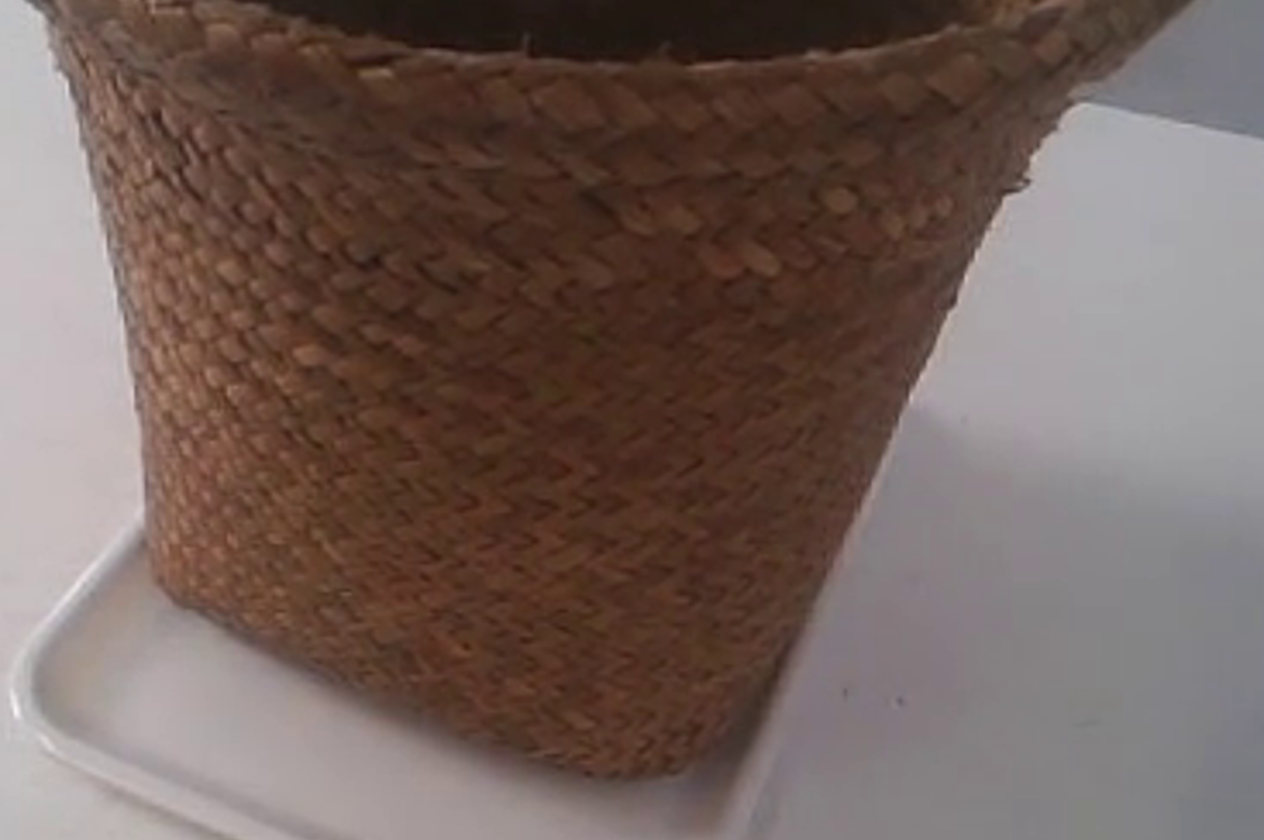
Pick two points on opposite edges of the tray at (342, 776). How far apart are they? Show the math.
Physical size ≈ 19.8 cm
Edge pixels: (14, 708), (763, 820)
Size in the image = sqrt((763 - 14)^2 + (820 - 708)^2) = 757 px
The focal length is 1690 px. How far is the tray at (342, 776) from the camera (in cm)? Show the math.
Distance from the camera = focal length * physical size / size in the image = 1690 * 19.8 / 757 = 44.2 cm
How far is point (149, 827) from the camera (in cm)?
42.9
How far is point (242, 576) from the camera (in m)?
0.429
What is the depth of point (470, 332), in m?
0.313
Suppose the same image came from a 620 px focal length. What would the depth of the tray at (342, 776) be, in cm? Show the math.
Distance from the camera = focal length * physical size / size in the image = 620 * 19.8 / 757 = 16.2 cm
